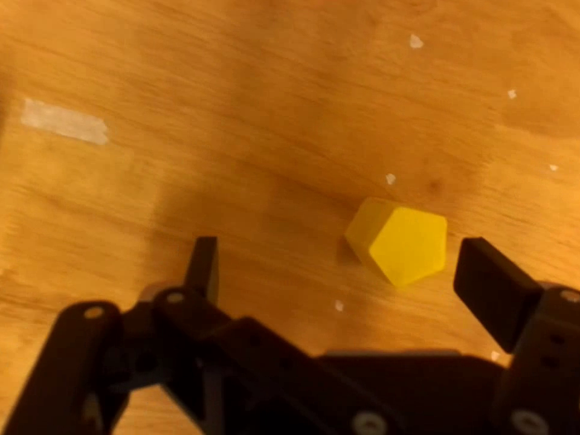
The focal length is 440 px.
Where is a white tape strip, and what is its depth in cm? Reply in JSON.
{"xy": [65, 121], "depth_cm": 23.7}
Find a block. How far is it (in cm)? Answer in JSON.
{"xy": [407, 245], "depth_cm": 21.5}
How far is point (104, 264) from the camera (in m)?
0.250
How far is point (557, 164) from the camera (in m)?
0.269
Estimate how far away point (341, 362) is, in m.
0.093
